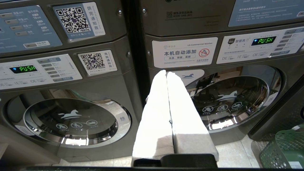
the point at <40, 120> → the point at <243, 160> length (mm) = 1323
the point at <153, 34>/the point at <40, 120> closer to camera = point at <153, 34>
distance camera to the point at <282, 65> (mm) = 585
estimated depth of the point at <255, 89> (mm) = 710
